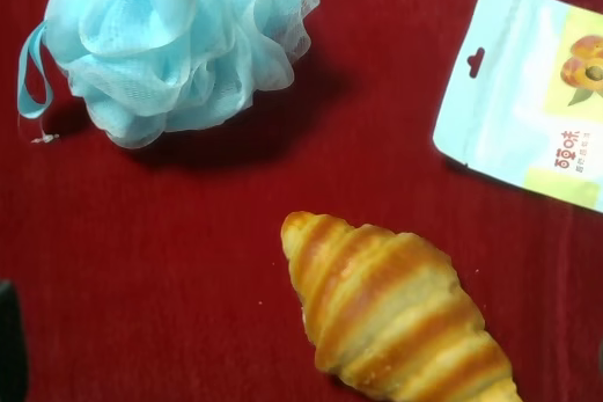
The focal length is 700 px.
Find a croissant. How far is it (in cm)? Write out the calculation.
Location: (399, 320)
Opposite edges: (322, 371), (462, 289)
Apparent size = √((462 - 322)² + (371 - 289)²) = 162 px
Real size ≈ 7.8 cm
Distance = focal length · real size / apparent size = 700 · 7.8 / 162 = 33.7 cm
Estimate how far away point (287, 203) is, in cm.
40.3
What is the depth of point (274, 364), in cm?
35.6
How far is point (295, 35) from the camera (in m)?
0.394
